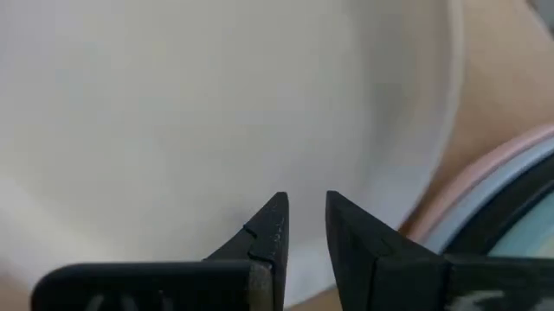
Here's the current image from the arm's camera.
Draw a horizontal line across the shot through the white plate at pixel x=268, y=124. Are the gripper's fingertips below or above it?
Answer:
below
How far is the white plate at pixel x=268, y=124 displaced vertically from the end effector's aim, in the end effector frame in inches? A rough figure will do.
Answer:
1 up
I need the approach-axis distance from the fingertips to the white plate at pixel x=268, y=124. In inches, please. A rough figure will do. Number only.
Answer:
1
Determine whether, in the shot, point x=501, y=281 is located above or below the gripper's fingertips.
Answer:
below
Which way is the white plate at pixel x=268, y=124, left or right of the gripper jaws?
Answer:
left
